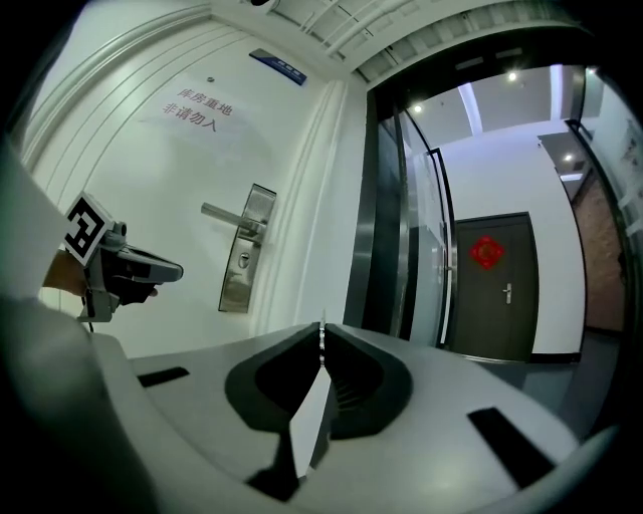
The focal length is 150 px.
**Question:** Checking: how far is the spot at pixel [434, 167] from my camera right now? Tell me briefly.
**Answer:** The camera sees the spot at pixel [434, 167] at a depth of 107.3 centimetres.

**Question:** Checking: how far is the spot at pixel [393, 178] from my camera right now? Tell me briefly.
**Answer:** The camera sees the spot at pixel [393, 178] at a depth of 64.4 centimetres.

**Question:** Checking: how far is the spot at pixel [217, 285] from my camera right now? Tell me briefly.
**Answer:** The camera sees the spot at pixel [217, 285] at a depth of 30.2 centimetres.

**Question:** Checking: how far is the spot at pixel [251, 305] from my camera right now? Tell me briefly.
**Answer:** The camera sees the spot at pixel [251, 305] at a depth of 34.1 centimetres.

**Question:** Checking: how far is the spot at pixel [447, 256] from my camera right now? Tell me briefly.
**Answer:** The camera sees the spot at pixel [447, 256] at a depth of 92.9 centimetres.

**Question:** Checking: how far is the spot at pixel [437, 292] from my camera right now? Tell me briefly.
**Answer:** The camera sees the spot at pixel [437, 292] at a depth of 76.8 centimetres.

